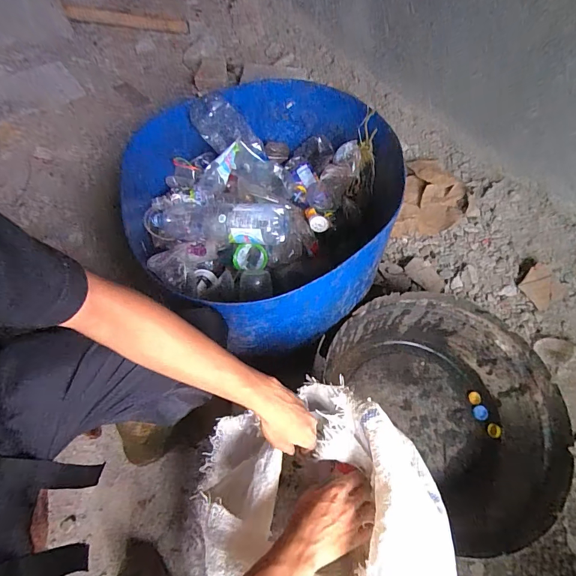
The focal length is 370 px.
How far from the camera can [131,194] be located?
2.923 feet

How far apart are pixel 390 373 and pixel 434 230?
20.41 inches

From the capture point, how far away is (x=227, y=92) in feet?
3.001

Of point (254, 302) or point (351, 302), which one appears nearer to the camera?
point (254, 302)

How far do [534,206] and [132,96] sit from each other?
1.594 meters

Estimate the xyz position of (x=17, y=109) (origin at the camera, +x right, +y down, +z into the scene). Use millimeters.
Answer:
(-1048, -692, 1438)

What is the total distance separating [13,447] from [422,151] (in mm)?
1436

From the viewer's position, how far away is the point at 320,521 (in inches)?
17.87

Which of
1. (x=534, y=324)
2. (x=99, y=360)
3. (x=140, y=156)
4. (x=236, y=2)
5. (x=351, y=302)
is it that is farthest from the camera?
(x=236, y=2)

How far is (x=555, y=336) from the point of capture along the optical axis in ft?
3.300

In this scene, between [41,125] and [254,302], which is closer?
[254,302]

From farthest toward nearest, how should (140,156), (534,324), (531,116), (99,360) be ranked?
(531,116)
(534,324)
(140,156)
(99,360)

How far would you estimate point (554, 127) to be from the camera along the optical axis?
1.120 meters

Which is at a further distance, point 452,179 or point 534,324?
point 452,179

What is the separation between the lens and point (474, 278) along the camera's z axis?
1.110 meters

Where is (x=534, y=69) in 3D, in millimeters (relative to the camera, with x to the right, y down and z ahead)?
(733, -649, 1101)

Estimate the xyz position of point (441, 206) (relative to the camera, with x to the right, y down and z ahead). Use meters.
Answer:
(0.509, -0.270, 1.232)

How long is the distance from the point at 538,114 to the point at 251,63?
1.096 metres

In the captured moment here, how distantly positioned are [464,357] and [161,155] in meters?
0.916

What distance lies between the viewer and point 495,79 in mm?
1206

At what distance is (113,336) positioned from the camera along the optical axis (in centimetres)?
40.2

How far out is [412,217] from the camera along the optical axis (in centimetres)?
121.9

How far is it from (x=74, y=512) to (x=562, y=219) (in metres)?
1.535
